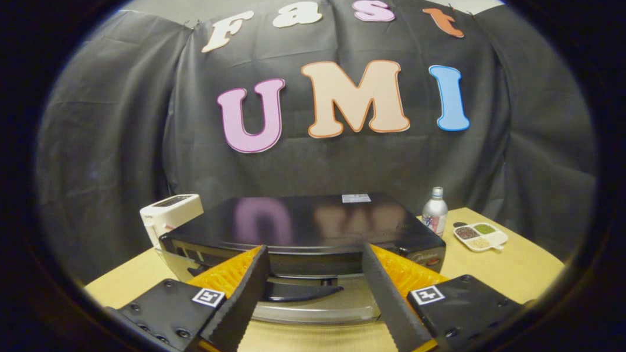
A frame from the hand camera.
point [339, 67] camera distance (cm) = 56.0
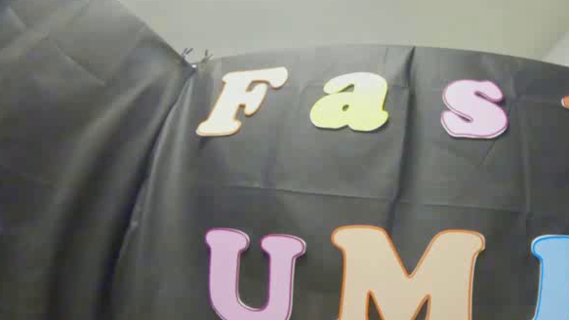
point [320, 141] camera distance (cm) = 87.1
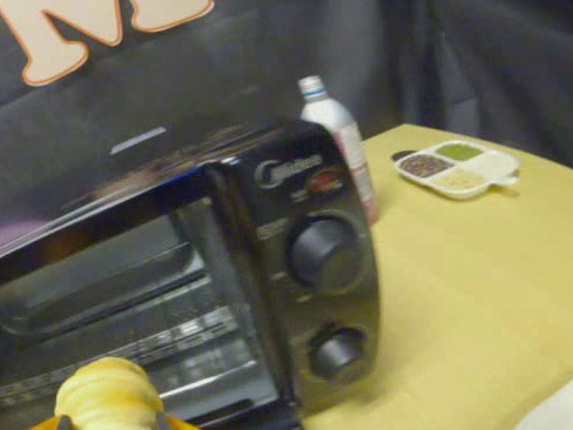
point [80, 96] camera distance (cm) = 53.1
